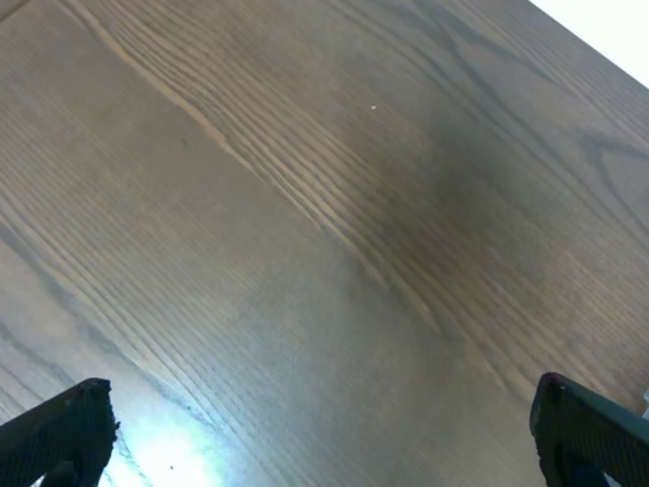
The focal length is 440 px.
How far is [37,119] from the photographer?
15.62 inches

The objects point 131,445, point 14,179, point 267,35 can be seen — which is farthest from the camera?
point 267,35

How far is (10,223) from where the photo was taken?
372 millimetres

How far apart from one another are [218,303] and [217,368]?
0.054 meters

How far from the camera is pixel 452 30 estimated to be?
465 millimetres

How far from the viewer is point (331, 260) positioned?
1.287 feet

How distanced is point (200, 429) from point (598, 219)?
409 mm

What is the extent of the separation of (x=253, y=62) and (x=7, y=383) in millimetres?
357

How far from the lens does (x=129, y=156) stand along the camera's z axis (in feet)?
1.302

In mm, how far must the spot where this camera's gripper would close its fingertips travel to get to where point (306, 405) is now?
284

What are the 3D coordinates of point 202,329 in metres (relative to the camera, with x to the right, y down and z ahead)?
(-0.103, 0.072, 0.367)

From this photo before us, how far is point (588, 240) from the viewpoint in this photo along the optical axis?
1.379 ft

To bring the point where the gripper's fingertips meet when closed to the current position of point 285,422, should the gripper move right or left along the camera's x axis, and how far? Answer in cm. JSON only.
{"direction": "left", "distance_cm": 2.8}

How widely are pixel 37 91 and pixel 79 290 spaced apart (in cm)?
19.7

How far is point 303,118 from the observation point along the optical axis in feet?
1.390

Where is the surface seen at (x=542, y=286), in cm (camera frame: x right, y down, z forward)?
(20.0, 3.9, 40.5)

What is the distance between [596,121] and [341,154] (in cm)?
26.8

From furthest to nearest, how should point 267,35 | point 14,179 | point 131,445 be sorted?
point 267,35, point 14,179, point 131,445

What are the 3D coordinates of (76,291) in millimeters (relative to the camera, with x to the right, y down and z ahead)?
(-210, 41, 365)

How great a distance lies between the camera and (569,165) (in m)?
0.438

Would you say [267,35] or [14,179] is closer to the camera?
[14,179]

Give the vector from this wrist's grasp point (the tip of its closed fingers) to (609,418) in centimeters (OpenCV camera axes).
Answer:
(5.1, -0.5, -2.2)

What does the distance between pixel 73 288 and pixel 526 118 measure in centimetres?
45.5

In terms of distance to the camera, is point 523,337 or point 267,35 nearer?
point 523,337

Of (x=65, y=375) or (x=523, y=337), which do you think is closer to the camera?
(x=65, y=375)

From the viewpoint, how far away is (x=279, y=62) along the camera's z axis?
43.6 cm

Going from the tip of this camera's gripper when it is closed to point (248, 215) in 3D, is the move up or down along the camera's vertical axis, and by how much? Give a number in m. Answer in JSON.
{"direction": "up", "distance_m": 0.059}
